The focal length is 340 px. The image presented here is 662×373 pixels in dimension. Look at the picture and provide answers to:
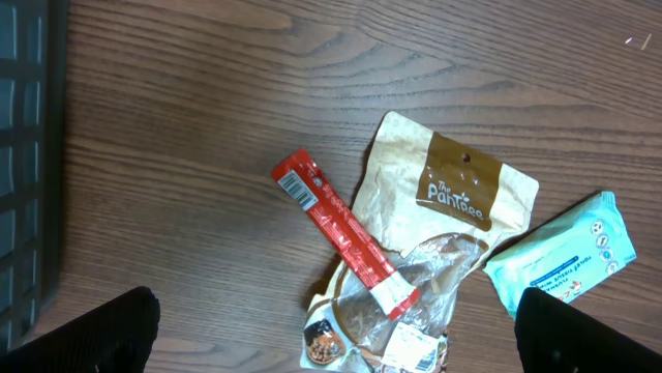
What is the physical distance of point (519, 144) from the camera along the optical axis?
0.287m

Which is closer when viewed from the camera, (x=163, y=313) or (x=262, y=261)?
(x=163, y=313)

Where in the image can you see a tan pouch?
(445, 223)

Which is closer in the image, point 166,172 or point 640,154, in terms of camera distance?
point 166,172

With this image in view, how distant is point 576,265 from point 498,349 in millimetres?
115

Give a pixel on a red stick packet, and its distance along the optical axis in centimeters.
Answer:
[341, 233], 26.8 centimeters

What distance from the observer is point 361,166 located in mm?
274

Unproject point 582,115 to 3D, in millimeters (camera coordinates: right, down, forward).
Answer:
(216, -62, 288)

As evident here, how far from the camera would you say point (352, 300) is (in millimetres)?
279

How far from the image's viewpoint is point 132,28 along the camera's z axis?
233mm

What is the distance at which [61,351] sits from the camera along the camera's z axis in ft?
0.193

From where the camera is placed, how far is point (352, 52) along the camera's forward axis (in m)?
0.254

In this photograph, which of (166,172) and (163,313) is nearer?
(163,313)

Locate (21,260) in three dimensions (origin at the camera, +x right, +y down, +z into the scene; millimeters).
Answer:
(-195, 46, 208)

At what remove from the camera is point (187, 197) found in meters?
0.264

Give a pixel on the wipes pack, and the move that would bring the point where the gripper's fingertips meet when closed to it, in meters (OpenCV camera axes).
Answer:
(564, 254), offset (0.205, 0.025, 0.199)

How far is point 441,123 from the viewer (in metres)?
0.274

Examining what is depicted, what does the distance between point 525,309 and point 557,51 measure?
0.270 m

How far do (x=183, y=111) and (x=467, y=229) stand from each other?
236 millimetres

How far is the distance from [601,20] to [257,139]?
295mm
